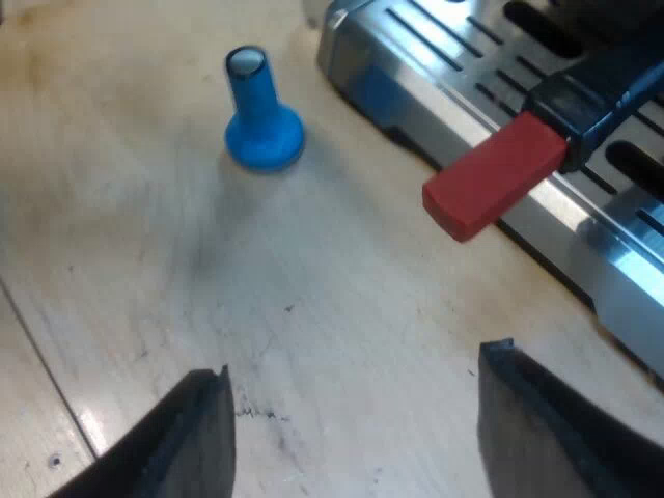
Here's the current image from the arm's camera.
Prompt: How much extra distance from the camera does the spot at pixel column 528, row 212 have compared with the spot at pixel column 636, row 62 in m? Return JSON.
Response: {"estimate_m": 0.111}

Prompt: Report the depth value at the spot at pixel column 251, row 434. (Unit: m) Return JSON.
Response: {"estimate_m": 0.321}

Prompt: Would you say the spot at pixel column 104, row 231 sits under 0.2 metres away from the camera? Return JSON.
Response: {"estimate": false}

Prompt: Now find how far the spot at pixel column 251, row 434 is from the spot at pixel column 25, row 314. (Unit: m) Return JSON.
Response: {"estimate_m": 0.152}

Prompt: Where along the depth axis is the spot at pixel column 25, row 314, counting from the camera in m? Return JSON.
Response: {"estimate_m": 0.364}

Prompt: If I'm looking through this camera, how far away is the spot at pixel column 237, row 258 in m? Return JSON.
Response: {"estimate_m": 0.373}

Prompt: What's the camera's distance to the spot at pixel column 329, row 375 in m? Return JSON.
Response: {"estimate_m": 0.333}

